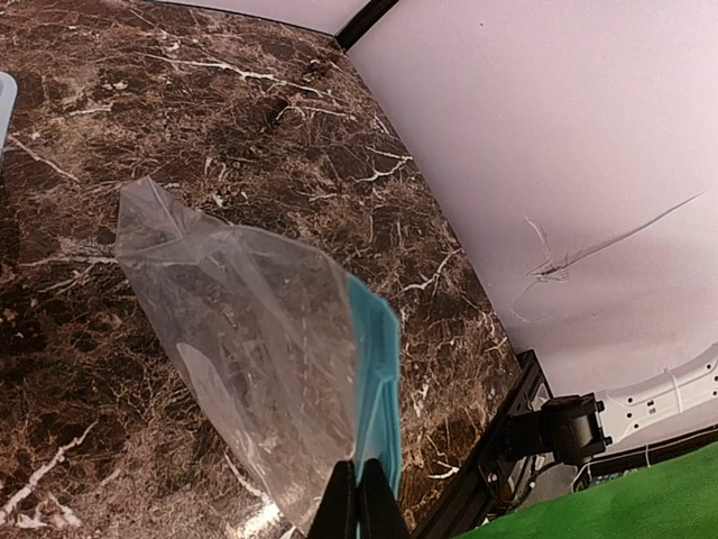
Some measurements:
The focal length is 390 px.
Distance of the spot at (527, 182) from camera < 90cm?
Yes.
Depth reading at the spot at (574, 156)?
52.8cm.
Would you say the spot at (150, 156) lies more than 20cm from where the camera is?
Yes.
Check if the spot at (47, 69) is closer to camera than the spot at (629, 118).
Yes.
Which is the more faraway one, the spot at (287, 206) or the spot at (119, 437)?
The spot at (287, 206).
